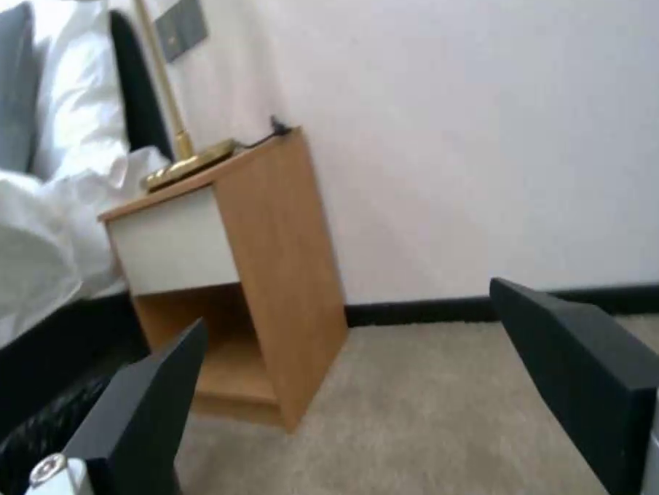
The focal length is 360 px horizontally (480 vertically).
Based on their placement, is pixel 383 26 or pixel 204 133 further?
pixel 204 133

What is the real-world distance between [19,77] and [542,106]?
3.827 ft

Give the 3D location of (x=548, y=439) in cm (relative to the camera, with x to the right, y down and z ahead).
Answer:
(32.9, 21.6, 53.5)

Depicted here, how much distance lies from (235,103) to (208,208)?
37.9cm

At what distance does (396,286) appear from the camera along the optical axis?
87.1 cm

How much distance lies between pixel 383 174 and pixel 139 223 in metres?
0.530

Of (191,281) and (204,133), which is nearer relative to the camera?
(191,281)

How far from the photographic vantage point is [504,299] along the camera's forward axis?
0.391 feet

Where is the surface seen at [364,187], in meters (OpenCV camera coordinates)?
(0.082, -0.105, 0.836)

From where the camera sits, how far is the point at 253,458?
70.5 cm

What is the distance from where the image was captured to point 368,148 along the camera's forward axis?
803 millimetres

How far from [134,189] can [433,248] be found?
2.540ft

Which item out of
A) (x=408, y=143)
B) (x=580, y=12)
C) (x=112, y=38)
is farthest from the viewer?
(x=112, y=38)

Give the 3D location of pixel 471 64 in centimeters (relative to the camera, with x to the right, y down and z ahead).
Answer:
(26.5, -25.6, 66.6)

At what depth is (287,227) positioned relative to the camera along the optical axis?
0.768 metres

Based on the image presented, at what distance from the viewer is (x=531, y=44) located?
0.615 m

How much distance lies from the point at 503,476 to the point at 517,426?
0.267ft

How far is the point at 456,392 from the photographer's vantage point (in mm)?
666

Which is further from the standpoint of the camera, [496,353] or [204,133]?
[204,133]

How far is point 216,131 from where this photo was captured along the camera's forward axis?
0.986 meters

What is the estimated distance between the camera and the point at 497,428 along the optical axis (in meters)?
0.579

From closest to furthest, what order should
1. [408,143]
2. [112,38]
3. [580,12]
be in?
[580,12] → [408,143] → [112,38]

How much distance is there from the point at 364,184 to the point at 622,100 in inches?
18.67
